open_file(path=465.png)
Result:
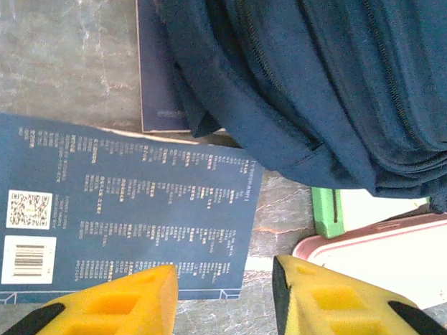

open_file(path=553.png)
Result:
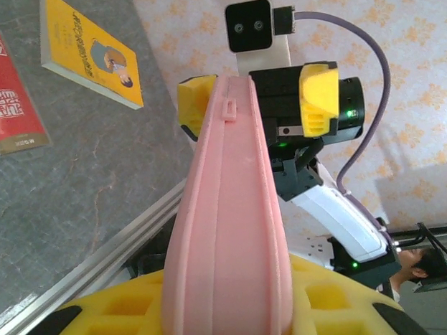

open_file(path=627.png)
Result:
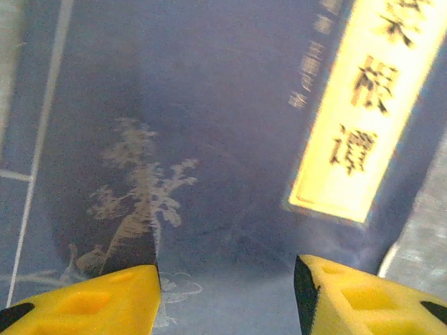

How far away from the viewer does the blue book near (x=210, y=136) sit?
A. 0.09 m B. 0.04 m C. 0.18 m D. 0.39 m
A. 0.09 m

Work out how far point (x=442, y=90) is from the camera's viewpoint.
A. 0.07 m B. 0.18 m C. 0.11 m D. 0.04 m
C. 0.11 m

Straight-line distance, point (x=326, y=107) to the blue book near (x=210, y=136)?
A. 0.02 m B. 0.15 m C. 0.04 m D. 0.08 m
C. 0.04 m

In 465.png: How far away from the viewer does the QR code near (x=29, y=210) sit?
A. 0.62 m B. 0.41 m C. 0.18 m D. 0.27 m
C. 0.18 m

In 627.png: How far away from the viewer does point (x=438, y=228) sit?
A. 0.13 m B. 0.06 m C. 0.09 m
A. 0.13 m

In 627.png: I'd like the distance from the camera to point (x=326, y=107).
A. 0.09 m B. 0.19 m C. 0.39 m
A. 0.09 m

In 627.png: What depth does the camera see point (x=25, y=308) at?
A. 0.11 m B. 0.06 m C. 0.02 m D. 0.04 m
B. 0.06 m

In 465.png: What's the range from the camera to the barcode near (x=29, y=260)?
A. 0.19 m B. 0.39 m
A. 0.19 m

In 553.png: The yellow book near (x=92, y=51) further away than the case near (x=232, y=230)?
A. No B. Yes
B. Yes

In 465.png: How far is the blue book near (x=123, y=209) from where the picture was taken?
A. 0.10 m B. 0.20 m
B. 0.20 m

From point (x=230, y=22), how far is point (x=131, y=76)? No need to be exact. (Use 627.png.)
0.03 m

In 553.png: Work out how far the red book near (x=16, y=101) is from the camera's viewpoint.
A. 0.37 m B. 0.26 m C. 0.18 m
A. 0.37 m

